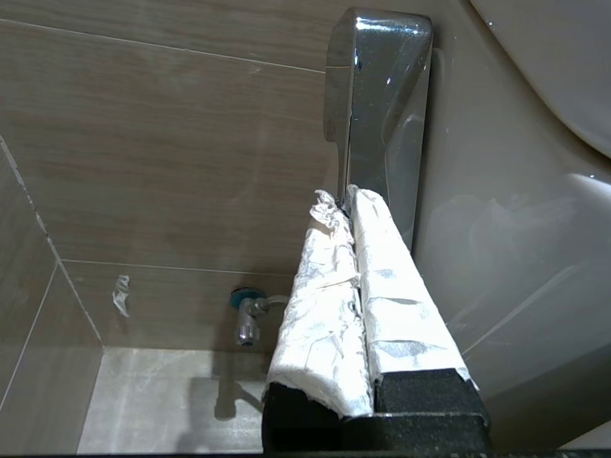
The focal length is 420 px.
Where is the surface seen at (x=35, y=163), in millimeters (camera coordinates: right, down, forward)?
(-251, -61, 382)

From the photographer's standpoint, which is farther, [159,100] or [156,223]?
[156,223]

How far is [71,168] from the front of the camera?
0.40 meters

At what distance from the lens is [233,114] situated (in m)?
0.37

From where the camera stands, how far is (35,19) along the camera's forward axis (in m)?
0.29

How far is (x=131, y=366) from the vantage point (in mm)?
699

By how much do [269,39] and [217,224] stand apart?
0.23 m

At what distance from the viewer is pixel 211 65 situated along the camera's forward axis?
32.8cm

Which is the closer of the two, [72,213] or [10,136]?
[10,136]

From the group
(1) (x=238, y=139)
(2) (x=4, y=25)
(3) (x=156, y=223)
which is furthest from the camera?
(3) (x=156, y=223)

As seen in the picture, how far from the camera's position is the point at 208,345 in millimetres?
739

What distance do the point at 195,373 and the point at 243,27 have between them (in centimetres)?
59.7

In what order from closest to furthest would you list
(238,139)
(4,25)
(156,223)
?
(4,25) < (238,139) < (156,223)

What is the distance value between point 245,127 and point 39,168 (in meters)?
0.20

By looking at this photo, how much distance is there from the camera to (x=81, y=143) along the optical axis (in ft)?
1.22

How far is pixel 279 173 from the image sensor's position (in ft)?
1.40

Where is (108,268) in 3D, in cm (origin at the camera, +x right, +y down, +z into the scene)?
(-26.3, 5.2, 54.7)

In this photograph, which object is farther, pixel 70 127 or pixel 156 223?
pixel 156 223

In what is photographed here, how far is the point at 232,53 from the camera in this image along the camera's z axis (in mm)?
322

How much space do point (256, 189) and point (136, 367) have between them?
1.473 feet

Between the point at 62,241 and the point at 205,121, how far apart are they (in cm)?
25.9

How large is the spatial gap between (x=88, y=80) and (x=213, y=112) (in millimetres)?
99

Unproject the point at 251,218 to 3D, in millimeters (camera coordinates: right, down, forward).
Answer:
(-63, -12, 480)
